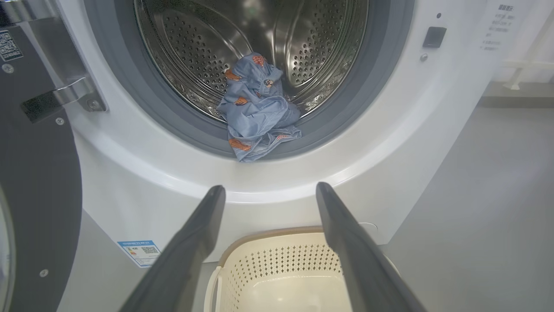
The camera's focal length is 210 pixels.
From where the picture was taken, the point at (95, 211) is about 33.4 centimetres away.
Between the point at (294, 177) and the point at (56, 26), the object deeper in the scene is the point at (294, 177).
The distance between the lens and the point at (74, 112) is 23.9 centimetres.
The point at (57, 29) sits 19.1 centimetres from the camera.
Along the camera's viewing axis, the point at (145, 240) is 39.8 centimetres out.
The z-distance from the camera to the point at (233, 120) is 30.9 centimetres.
